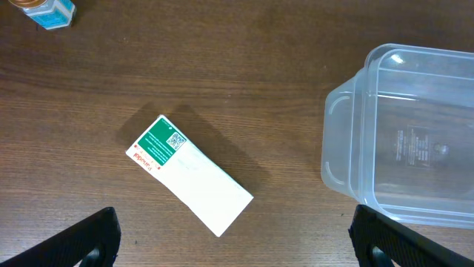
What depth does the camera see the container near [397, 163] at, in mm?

About 277 mm from the camera.

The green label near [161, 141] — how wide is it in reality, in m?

Something like 0.032 m.

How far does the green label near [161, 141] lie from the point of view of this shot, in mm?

I'd estimate 229 mm.

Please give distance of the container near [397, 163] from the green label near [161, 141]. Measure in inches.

Estimated: 10.4 in.

